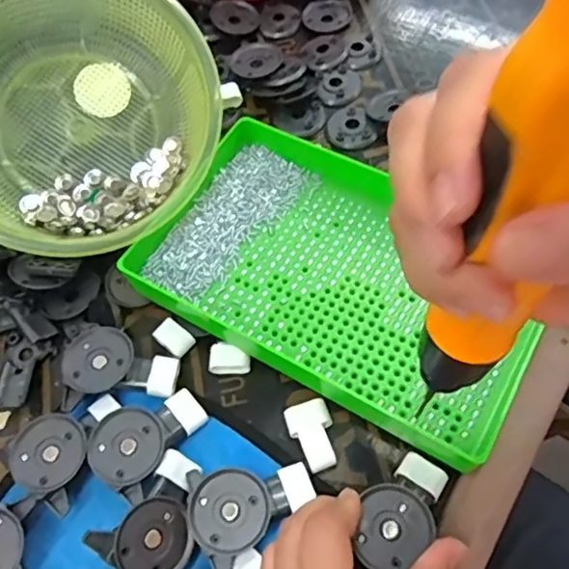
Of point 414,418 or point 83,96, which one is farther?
point 83,96

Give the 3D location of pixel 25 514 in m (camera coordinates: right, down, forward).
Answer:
(-0.144, 0.128, 0.334)

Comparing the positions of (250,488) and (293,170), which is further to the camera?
(293,170)

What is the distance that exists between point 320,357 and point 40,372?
0.185 meters

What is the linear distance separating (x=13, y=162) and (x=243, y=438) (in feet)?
0.833

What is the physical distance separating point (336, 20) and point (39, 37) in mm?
246

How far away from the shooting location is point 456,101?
0.514 ft

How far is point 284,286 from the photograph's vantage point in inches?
15.37

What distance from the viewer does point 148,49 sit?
430 mm

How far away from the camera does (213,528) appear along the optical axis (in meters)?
0.312

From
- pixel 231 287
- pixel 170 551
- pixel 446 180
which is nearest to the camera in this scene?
pixel 446 180

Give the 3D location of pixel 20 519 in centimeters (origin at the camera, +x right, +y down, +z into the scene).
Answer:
(-14.6, 13.0, 33.2)

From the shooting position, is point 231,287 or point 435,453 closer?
point 435,453

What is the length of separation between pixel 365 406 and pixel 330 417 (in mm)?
22

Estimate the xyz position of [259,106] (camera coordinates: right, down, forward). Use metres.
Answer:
(-0.020, -0.146, 0.491)

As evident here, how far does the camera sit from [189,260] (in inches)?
15.72

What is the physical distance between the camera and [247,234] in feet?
1.350

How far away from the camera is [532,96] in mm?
130

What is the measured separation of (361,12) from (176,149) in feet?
0.745

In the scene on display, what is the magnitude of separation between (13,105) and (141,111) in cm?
8.9

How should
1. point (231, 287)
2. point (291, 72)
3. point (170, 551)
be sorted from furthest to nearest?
point (291, 72) → point (231, 287) → point (170, 551)

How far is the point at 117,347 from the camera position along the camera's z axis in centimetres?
36.7

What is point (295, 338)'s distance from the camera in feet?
1.222
